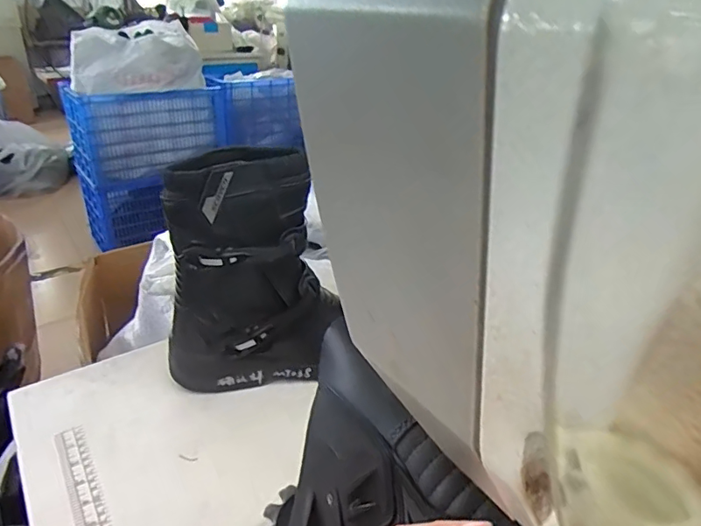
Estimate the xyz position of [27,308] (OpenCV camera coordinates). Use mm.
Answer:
(-794, 112, 1245)

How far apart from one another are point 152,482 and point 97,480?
52 mm

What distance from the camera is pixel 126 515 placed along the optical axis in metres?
0.462

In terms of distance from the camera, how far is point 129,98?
2457 mm

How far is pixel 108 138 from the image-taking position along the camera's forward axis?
8.339 ft

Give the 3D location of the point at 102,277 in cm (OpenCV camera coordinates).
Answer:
(-64.7, 3.6, 132.2)

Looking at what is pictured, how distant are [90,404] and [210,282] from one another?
0.205m

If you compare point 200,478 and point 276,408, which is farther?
point 276,408

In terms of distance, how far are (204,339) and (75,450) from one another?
0.166 meters

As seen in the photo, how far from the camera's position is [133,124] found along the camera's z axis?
8.442 ft

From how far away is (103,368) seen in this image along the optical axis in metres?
0.632

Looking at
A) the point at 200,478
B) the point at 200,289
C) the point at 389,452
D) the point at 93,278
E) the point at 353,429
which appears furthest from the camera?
the point at 93,278

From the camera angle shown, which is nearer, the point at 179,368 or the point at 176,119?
the point at 179,368

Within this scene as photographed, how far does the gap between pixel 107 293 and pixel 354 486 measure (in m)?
1.271

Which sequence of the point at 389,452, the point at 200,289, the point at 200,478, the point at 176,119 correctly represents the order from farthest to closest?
the point at 176,119 > the point at 200,289 > the point at 200,478 > the point at 389,452

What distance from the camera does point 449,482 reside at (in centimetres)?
23.8

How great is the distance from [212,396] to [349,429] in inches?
13.97

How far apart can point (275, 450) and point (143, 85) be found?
232.9cm

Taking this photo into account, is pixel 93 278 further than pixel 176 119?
No

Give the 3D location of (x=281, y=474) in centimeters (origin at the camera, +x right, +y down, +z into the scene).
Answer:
(-6.6, 19.9, 48.2)

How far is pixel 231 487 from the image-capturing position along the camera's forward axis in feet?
1.570

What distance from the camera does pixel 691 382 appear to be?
7.4cm

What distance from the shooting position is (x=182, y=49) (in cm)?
241.7
